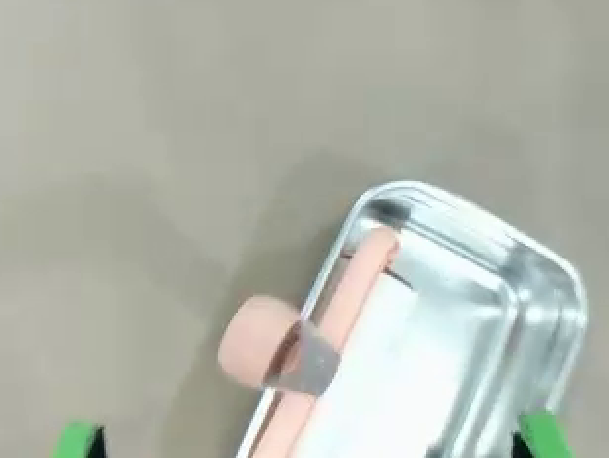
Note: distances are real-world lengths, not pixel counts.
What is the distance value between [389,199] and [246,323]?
0.468ft

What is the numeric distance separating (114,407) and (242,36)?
19.4cm

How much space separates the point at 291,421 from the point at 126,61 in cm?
18.9

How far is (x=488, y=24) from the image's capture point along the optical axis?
1.258ft

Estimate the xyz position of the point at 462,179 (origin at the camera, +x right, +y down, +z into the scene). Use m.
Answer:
(0.084, -0.026, 0.371)

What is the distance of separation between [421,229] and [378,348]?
0.227ft

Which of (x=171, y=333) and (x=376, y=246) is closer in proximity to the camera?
(x=376, y=246)

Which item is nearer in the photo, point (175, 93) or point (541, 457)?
point (541, 457)

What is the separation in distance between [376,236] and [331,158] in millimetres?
70

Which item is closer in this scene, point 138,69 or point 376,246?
point 376,246

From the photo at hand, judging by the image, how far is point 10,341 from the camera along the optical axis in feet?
1.039

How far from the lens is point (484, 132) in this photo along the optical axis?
1.235 ft

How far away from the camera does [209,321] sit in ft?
1.107

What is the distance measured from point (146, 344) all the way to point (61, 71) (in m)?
0.139

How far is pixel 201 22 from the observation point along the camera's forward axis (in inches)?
13.73

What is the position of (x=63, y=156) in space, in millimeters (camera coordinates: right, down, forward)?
(-115, -35, 329)

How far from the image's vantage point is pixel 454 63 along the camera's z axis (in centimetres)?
37.7

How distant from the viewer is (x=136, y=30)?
34.1cm

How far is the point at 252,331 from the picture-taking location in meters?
0.185

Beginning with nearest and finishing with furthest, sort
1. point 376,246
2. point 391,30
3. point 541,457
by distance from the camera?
point 541,457
point 376,246
point 391,30

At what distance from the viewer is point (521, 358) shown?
1.147 feet

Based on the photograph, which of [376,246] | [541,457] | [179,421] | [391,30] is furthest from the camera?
[391,30]

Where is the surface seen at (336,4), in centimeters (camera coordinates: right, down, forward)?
(1.7, -11.8, 36.5)
